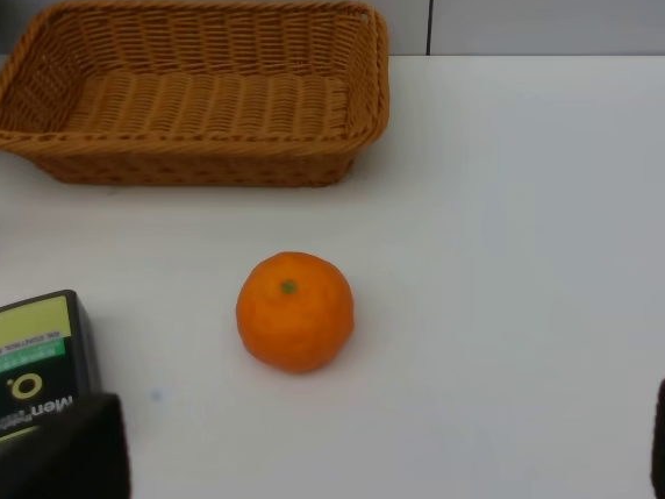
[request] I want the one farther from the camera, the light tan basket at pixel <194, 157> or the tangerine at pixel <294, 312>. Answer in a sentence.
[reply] Given the light tan basket at pixel <194, 157> and the tangerine at pixel <294, 312>, the farther one from the lens is the light tan basket.
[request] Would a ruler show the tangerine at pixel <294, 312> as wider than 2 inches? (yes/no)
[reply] yes
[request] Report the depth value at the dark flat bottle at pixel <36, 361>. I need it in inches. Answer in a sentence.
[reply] The picture puts the dark flat bottle at pixel <36, 361> at a depth of 15.9 inches.
